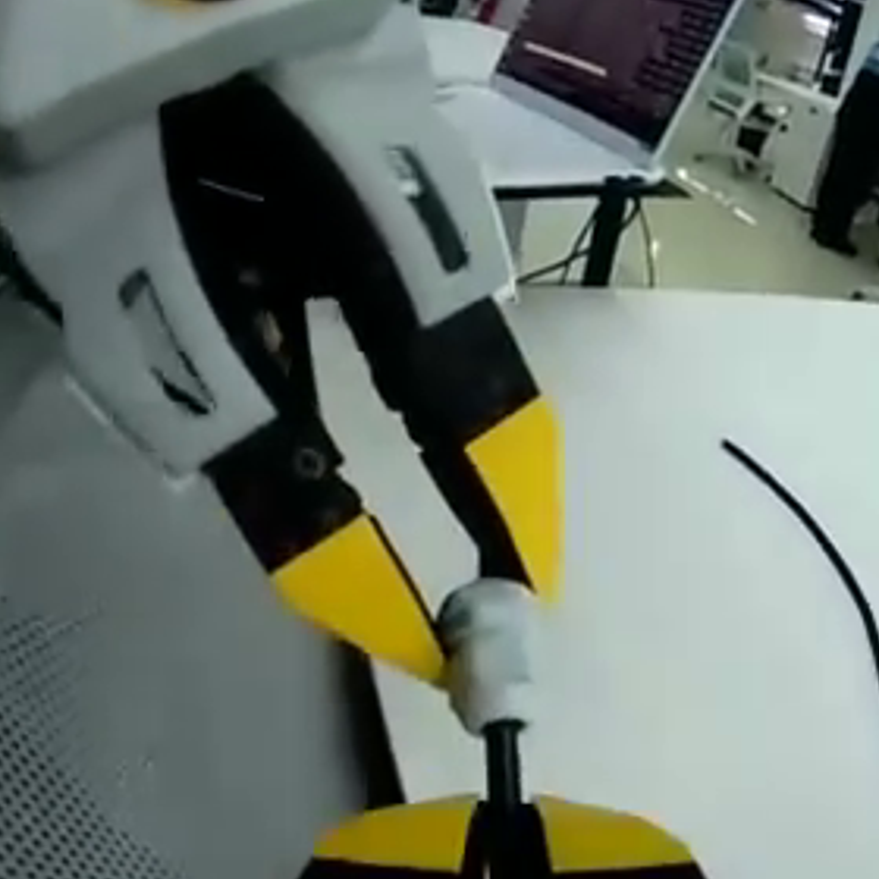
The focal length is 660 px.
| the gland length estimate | 0.029 meters |
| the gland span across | 0.016 meters |
